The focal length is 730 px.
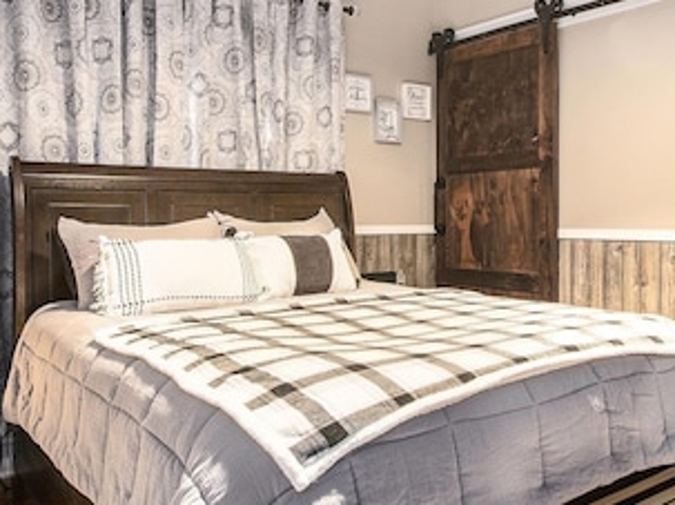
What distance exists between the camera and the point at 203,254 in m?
2.83

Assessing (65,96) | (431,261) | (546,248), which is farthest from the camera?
(431,261)

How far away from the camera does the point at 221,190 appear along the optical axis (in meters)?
3.53

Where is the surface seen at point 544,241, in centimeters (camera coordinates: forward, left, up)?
(385, -113, 6)

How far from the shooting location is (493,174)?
4173 mm

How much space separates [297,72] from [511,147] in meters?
1.27

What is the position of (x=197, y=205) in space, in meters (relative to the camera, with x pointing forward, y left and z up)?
(3.45, 0.65, 0.22)

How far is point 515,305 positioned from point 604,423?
0.86m

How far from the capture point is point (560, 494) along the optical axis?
1.58m

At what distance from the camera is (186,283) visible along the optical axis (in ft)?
9.02

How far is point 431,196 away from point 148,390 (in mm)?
3102

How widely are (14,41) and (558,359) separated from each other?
2606 millimetres

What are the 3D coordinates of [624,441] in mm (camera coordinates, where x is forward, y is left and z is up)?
(1723, -694, -454)

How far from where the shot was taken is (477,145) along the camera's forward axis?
14.0ft

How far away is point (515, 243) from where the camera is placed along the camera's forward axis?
159 inches

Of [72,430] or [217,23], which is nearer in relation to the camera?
[72,430]

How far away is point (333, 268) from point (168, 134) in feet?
3.38

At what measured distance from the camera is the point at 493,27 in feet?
13.6

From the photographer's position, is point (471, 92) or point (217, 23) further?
point (471, 92)

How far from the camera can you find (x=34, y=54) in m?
3.11

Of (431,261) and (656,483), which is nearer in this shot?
(656,483)

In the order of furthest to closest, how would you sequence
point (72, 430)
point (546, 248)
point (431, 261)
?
point (431, 261) > point (546, 248) > point (72, 430)

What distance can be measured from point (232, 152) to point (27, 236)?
1.05m
